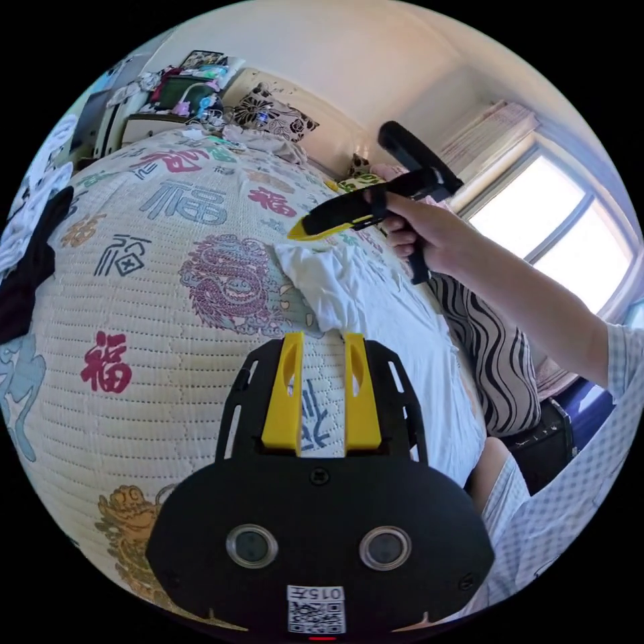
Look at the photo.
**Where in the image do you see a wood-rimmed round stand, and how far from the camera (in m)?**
The camera can't see the wood-rimmed round stand from here.

